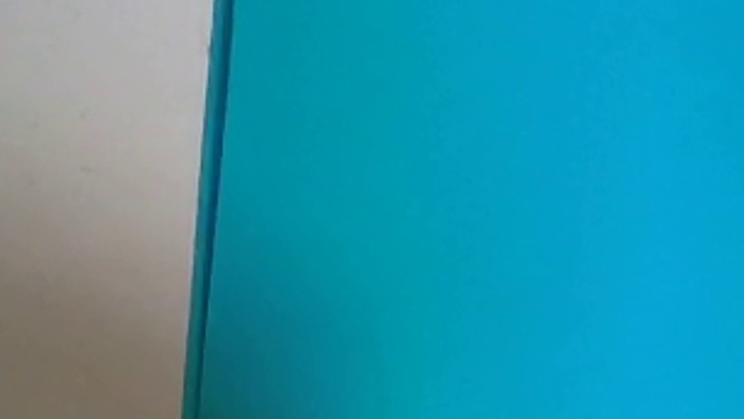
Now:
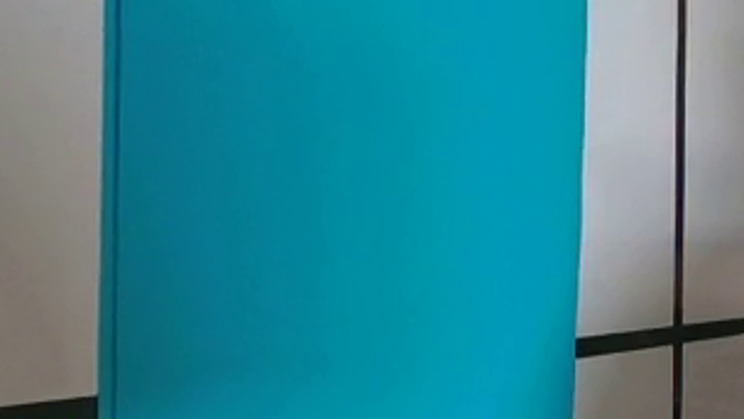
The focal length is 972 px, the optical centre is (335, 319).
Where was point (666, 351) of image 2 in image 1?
out of view
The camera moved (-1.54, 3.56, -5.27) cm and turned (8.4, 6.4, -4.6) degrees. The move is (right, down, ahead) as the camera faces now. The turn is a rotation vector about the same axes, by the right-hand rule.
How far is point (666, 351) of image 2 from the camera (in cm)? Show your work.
Same point in image 1: out of view, so can't triangulate
Depth ~ 20.6 cm
